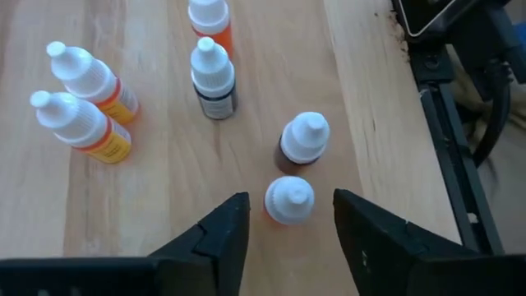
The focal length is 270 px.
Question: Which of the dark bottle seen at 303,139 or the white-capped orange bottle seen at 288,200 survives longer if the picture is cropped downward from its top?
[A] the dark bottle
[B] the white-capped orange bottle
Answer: B

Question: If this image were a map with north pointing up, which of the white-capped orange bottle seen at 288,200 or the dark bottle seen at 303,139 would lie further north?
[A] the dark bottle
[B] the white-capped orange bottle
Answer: A

